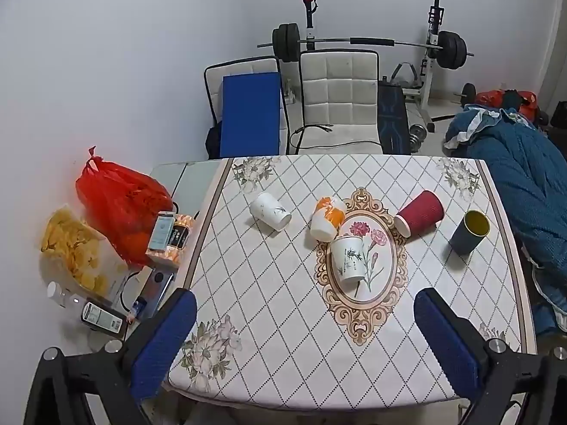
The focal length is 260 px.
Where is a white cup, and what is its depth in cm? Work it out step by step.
Location: (265, 208)
Edges: (255, 198), (284, 227)
Apparent size = sqrt((284 - 255)**2 + (227 - 198)**2) = 41 px
Real size ~ 10.0 cm
Distance from the camera = focal length * real size / apparent size = 260 * 10.0 / 41 = 63.4 cm
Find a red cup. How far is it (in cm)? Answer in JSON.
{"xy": [423, 212], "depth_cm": 56.5}
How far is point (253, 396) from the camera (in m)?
0.422
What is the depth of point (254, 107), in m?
1.175
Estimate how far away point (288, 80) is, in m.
2.099
